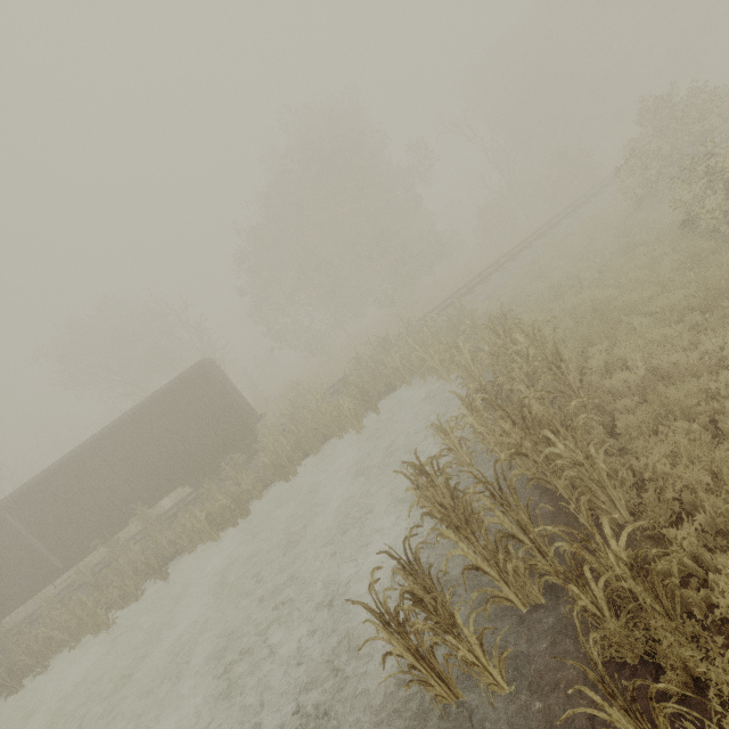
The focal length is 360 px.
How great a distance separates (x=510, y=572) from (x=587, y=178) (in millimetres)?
28828

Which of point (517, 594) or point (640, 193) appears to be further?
point (640, 193)

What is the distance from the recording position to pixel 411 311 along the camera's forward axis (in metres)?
25.6

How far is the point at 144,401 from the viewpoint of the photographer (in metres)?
15.4

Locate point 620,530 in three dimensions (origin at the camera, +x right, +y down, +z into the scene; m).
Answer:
(3.33, 2.16, 4.75)

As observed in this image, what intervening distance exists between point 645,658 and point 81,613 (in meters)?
16.2

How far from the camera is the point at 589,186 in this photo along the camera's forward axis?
24734 mm

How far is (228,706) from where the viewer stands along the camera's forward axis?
6.53 metres

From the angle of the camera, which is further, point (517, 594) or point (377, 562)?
point (377, 562)

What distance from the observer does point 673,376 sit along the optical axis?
618 centimetres

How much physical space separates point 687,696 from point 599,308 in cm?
759

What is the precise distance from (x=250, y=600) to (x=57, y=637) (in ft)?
29.6

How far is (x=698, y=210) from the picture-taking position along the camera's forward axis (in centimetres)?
878

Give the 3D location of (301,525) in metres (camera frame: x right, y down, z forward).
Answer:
(-1.83, 4.68, 10.58)

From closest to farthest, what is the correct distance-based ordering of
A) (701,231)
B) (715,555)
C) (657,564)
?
1. (657,564)
2. (715,555)
3. (701,231)

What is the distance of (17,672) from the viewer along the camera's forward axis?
12742 mm

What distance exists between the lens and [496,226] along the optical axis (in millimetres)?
29250

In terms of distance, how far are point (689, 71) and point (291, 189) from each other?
112 feet

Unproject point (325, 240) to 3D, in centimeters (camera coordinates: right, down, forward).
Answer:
(-318, -1000, 2950)

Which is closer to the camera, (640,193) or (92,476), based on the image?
(640,193)

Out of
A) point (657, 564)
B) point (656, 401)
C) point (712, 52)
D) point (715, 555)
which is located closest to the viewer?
point (657, 564)

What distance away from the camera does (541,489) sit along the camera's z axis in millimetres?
6137
